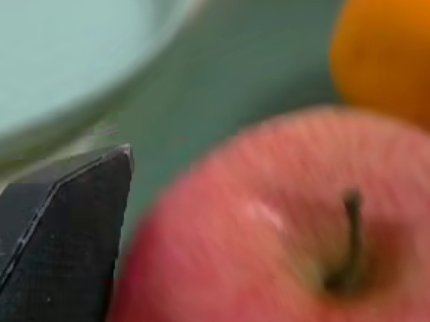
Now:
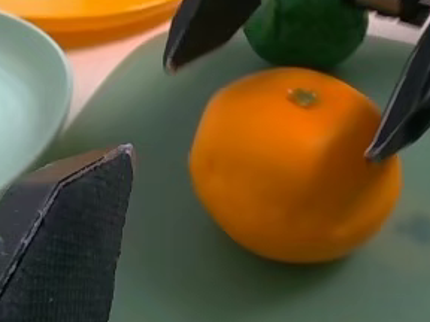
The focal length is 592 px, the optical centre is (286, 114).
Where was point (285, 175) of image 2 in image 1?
out of view
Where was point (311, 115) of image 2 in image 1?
out of view
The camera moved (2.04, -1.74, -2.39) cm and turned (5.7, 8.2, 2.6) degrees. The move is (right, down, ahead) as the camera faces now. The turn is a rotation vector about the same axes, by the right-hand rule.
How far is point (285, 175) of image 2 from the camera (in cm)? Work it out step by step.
In image 1: out of view, so can't triangulate
Estimated depth ≈ 18.3 cm
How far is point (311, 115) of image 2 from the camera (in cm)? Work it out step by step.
In image 1: out of view, so can't triangulate
Estimated depth ≈ 19.0 cm
